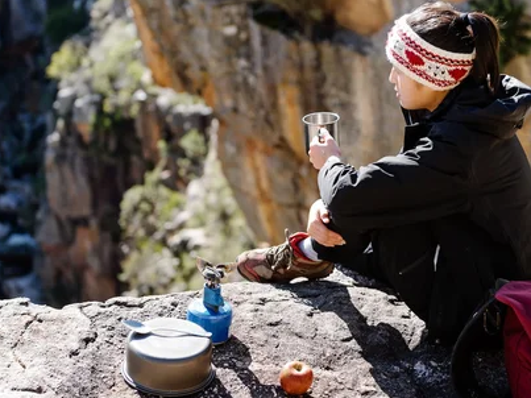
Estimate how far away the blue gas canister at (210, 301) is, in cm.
364.3
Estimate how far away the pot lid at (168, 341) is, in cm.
327.7
